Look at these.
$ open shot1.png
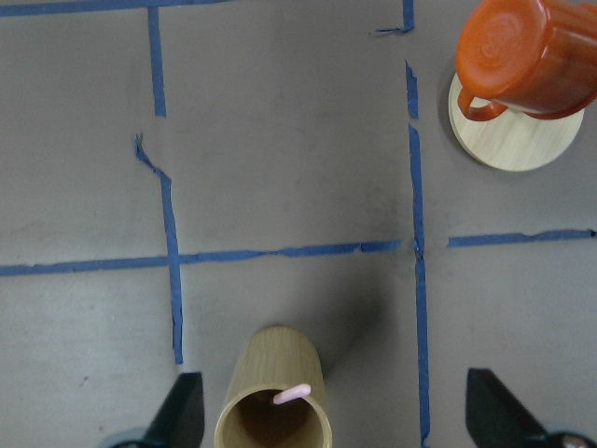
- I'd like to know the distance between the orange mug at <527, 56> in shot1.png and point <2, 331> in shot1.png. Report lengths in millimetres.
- ~495 millimetres.
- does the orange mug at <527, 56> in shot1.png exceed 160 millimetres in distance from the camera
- Yes.
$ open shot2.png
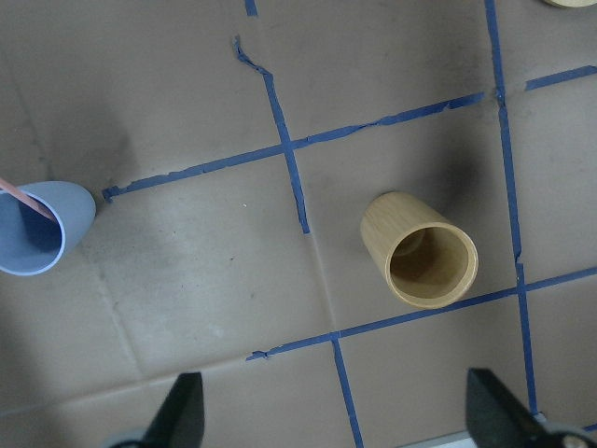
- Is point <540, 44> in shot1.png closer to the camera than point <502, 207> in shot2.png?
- Yes.
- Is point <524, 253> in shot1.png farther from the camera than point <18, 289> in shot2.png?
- No.
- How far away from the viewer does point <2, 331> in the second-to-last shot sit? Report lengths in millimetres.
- ~414 millimetres.
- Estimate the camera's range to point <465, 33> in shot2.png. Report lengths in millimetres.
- ~445 millimetres.
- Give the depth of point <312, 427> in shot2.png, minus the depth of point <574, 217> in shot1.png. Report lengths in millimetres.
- 150 millimetres.
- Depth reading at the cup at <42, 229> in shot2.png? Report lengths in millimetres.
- ~446 millimetres.
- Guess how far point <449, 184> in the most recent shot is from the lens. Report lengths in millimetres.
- ~488 millimetres.
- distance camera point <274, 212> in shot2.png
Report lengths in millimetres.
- ~486 millimetres.
